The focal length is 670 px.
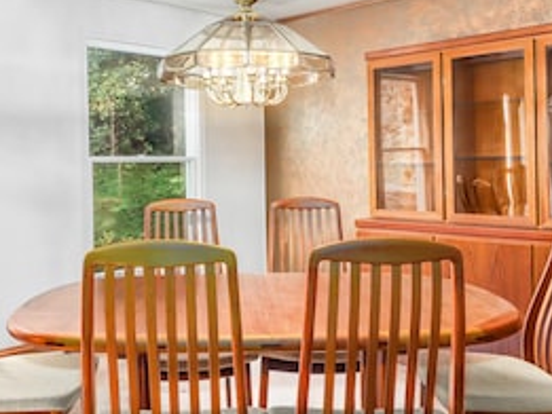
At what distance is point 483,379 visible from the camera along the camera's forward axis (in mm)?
2412

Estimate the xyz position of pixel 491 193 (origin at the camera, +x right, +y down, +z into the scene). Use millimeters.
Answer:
(1187, -85, 3863)

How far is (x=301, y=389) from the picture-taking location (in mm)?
1706

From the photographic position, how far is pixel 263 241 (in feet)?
17.9

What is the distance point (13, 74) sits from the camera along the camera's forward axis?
387 cm

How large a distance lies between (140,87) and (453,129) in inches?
84.0

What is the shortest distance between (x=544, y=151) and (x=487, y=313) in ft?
5.31

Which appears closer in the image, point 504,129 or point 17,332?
point 17,332

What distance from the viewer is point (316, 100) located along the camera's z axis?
5070mm

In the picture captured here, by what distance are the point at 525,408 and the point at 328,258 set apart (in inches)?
42.5

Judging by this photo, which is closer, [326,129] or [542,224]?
[542,224]

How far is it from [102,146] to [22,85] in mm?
690

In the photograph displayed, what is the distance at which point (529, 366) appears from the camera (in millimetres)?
2577

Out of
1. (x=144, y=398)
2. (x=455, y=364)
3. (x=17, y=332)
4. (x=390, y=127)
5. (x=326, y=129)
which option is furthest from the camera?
(x=326, y=129)

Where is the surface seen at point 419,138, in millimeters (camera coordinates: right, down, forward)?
(843, -417, 4075)

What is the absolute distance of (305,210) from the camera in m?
3.61

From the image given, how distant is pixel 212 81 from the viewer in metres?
2.53

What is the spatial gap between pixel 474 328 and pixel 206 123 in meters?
3.24

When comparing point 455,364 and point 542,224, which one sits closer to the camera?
point 455,364

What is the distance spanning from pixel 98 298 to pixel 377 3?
3093mm

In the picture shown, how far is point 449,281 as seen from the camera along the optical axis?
294 centimetres

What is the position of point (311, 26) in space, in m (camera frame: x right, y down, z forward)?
(0.26, -1.38, 5.10)

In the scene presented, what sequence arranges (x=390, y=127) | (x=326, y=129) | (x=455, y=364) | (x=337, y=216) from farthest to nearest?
(x=326, y=129) → (x=390, y=127) → (x=337, y=216) → (x=455, y=364)
